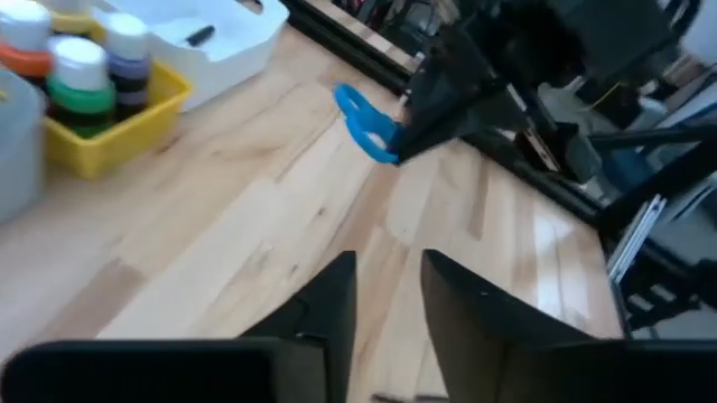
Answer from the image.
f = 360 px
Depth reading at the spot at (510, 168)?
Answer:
It's 62.4 centimeters away.
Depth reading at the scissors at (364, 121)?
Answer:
It's 21.0 centimeters away.
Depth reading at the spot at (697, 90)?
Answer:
It's 346.5 centimeters away.
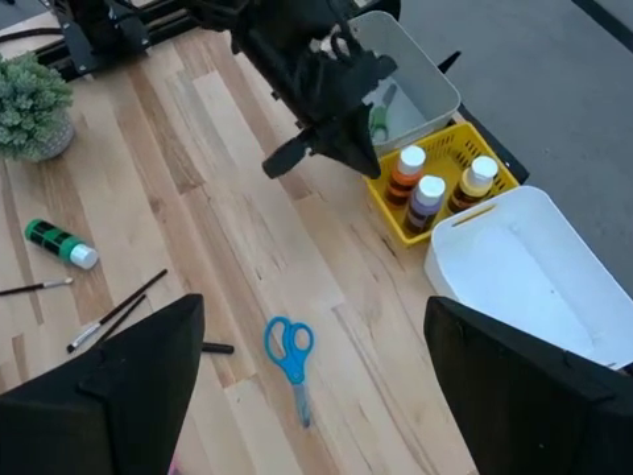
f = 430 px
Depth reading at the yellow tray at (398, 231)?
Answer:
It's 49.3 centimeters away.
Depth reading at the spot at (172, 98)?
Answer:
It's 64.4 centimeters away.
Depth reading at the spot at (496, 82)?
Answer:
It's 174.6 centimeters away.
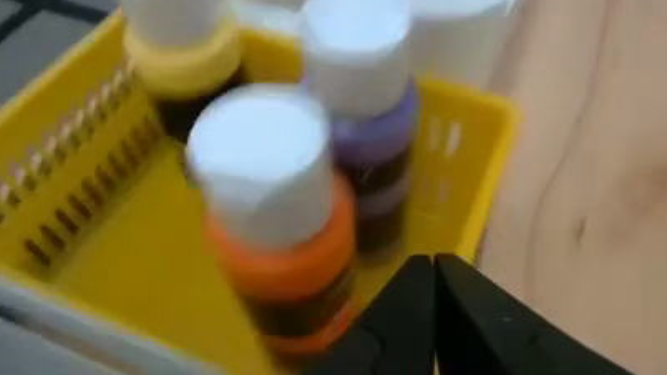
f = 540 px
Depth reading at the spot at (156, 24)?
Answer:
It's 15.0 centimeters away.
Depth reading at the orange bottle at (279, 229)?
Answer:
It's 10.6 centimeters away.
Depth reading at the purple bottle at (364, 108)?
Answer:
It's 13.2 centimeters away.
